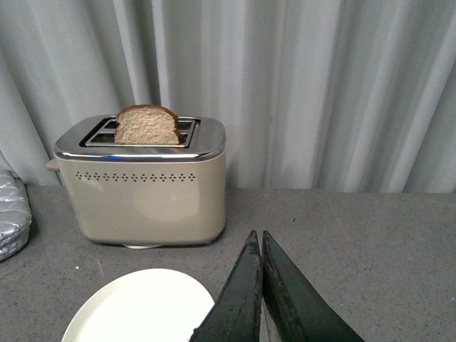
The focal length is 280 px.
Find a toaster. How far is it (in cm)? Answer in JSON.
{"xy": [138, 196], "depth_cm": 41.6}
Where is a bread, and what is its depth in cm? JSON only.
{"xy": [144, 124], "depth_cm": 42.1}
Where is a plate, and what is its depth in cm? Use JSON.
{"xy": [155, 304], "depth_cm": 39.0}
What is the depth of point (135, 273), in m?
0.415
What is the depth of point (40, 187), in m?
0.644
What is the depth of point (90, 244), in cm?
49.1
